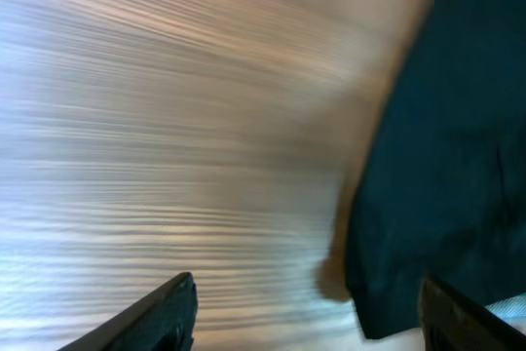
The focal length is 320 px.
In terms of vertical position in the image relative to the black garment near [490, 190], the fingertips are further down.
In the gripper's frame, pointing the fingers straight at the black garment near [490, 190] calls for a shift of 19 centimeters to the right and 9 centimeters down.
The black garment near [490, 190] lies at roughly 34 centimeters from the camera.
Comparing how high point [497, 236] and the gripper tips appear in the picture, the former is higher.
